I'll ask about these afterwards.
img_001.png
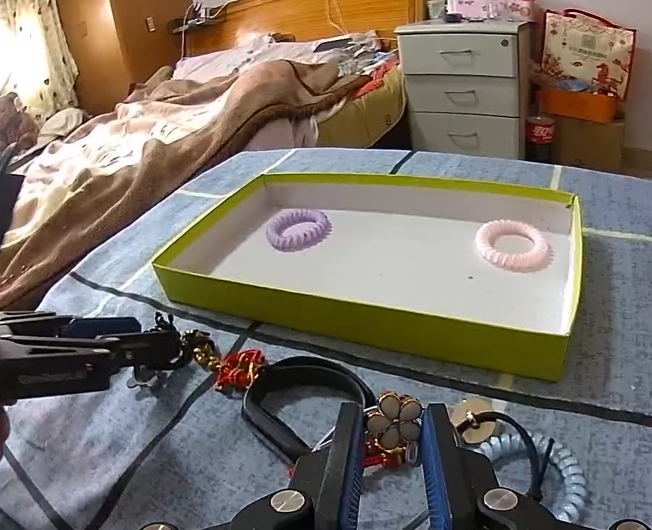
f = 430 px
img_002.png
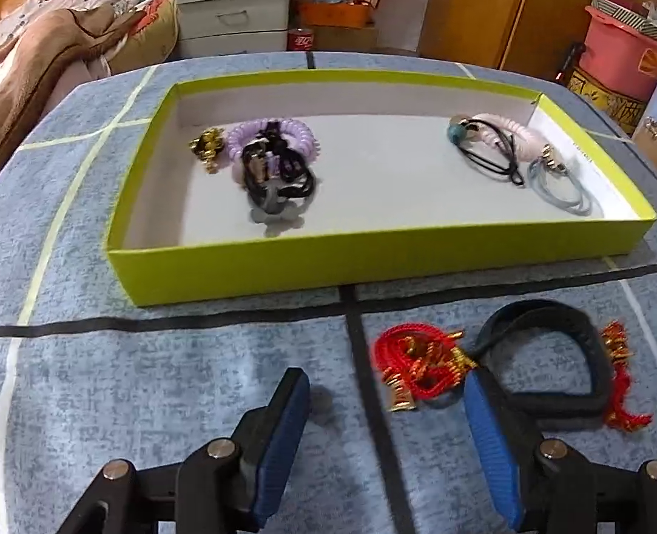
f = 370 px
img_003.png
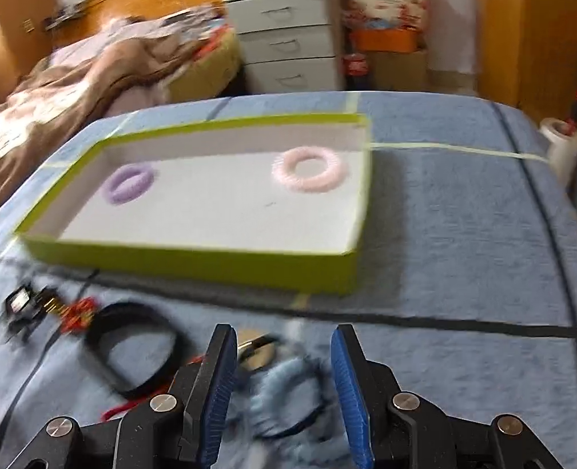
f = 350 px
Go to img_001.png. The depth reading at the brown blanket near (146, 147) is 90.9 centimeters.
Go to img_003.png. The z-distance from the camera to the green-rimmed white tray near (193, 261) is 18.9 centimeters.
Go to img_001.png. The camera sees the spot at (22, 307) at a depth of 52.7 centimeters.
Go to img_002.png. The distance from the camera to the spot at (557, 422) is 11.5 centimeters.
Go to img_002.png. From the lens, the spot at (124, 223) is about 13.6 centimeters away.
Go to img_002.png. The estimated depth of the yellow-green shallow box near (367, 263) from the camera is 14.1 centimeters.
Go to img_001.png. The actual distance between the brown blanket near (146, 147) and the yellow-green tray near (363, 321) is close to 86.7 centimeters.
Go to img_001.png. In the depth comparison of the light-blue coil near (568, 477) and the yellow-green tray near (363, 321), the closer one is the light-blue coil.
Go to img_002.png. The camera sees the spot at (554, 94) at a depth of 32.3 centimeters.
